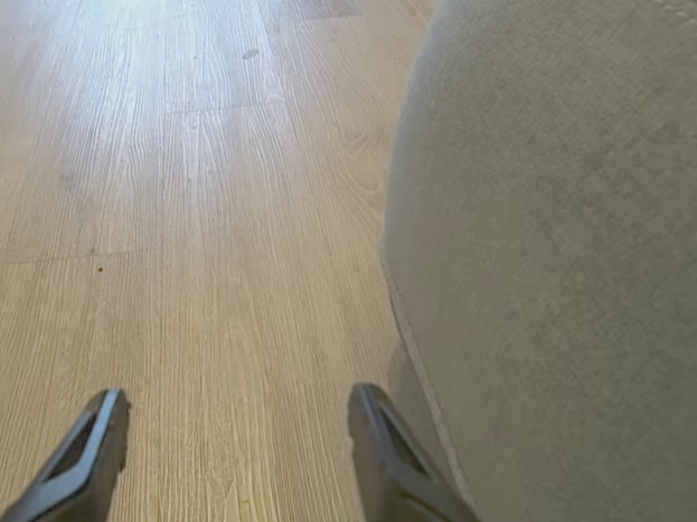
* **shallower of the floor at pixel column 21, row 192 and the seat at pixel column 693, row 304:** the seat
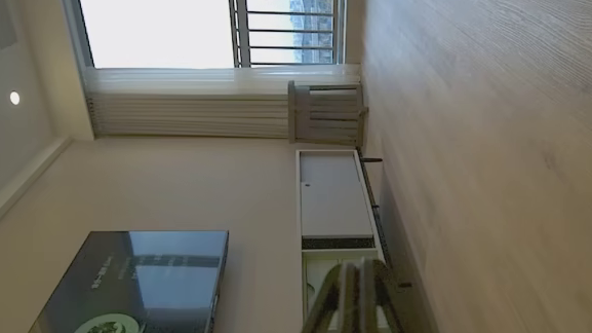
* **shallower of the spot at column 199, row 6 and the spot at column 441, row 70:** the spot at column 441, row 70
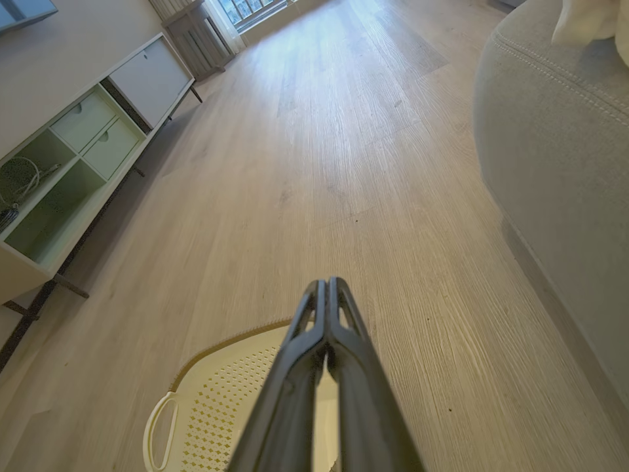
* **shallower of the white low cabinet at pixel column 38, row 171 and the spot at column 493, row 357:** the spot at column 493, row 357
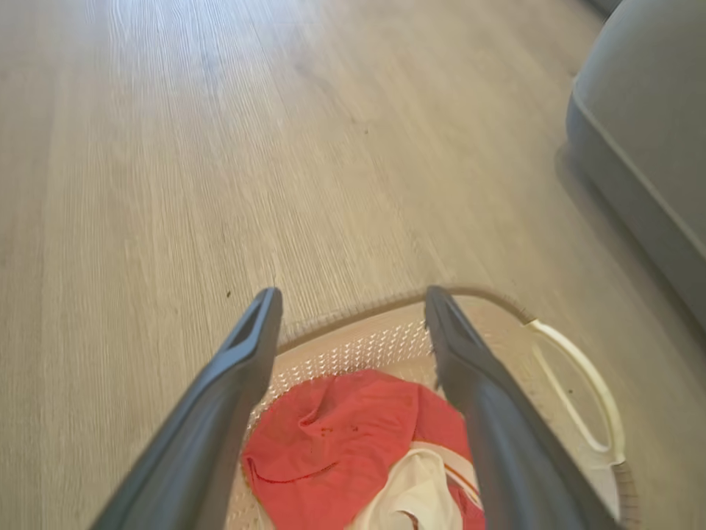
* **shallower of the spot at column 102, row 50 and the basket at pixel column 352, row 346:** the basket at pixel column 352, row 346
